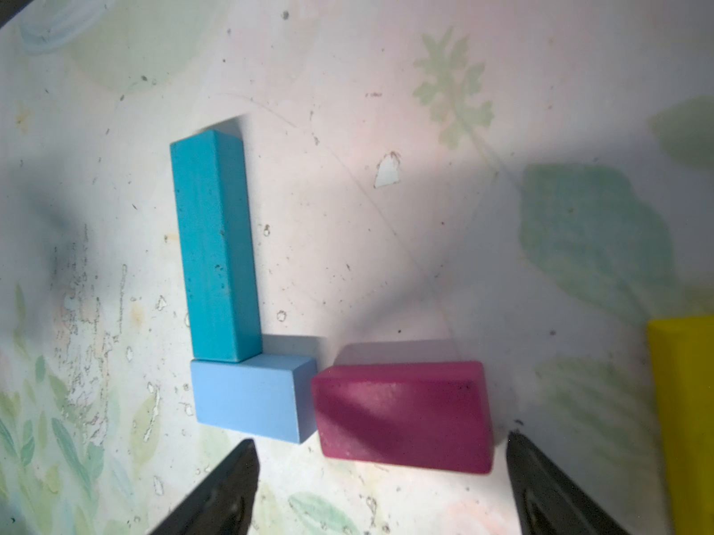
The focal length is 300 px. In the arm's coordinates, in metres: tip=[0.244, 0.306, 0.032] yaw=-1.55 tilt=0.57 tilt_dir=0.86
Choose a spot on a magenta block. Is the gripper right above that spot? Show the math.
Magenta block: at (408, 415)
Spot straight below the gripper: (391, 439)
Offset right in the picture ≈ 0.005 m
Offset up in the picture ≈ 0.009 m
Picture right, in the arm's axes = (cos(yaw), sin(yaw)) = (cos(-1.55), sin(-1.55)) = (0.021, -1.000)
Picture up, in the arm's axes = (-sin(yaw), cos(yaw)) = (1.000, 0.021)
Move = offset right · picture right + offset up · picture up = 0.005 · (0.021, -1.000) + 0.009 · (1.000, 0.021) = (0.009, -0.005) m
Goal = tip + move = (0.244, 0.306) + (0.009, -0.005) = (0.253, 0.301) m
Distance to move = √(0.009² + (-0.005)²) = 0.010 m
Lined up (within 0.02 m)? 0.010 < 0.02, so yes
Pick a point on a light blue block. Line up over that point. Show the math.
Light blue block: at (208, 164)
Spot straight below the gripper: (391, 439)
Offset right in the picture ≈ -0.078 m
Offset up in the picture ≈ 0.089 m
Picture right, in the arm's axes = (cos(yaw), sin(yaw)) = (cos(-1.55), sin(-1.55)) = (0.021, -1.000)
Picture up, in the arm's axes = (-sin(yaw), cos(yaw)) = (1.000, 0.021)
Move = offset right · picture right + offset up · picture up = -0.078 · (0.021, -1.000) + 0.089 · (1.000, 0.021) = (0.087, 0.080) m
Goal = tip + move = (0.244, 0.306) + (0.087, 0.080) = (0.331, 0.386) m
Distance to move = √(0.087² + 0.080²) = 0.118 m
Lined up to begin with (within 0.02 m)? 0.118 ≥ 0.02, so no
